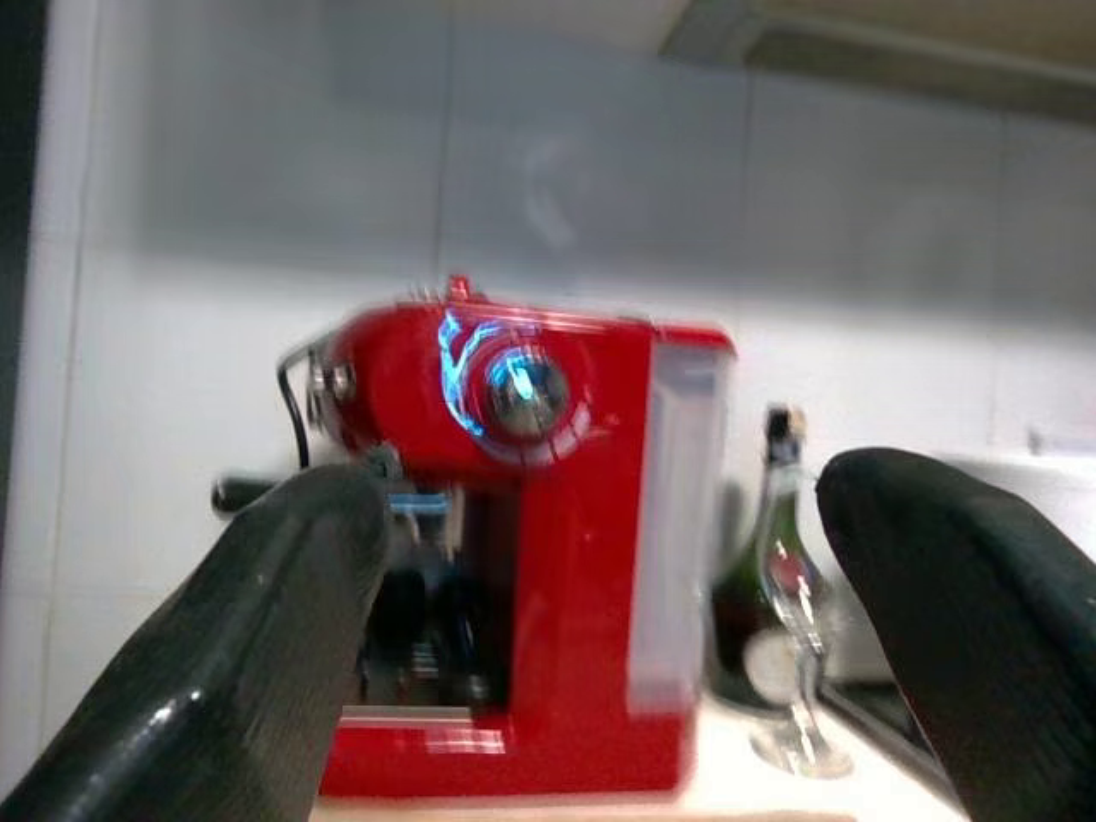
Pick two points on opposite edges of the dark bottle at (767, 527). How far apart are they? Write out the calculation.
True span: about 23.1 cm
Endpoints: (743, 708), (784, 406)
Span in pixels = sqrt((784 - 743)^2 + (708 - 406)^2) = 305 px
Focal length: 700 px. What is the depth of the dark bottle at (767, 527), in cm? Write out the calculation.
Depth = focal length * true span / span in pixels = 700 * 23.1 / 305 = 53.0 cm
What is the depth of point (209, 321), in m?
0.541
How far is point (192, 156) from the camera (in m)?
0.532
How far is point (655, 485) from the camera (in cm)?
39.6
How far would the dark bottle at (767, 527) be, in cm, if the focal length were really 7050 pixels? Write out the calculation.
Depth = focal length * true span / span in pixels = 7050 * 23.1 / 305 = 534.0 cm
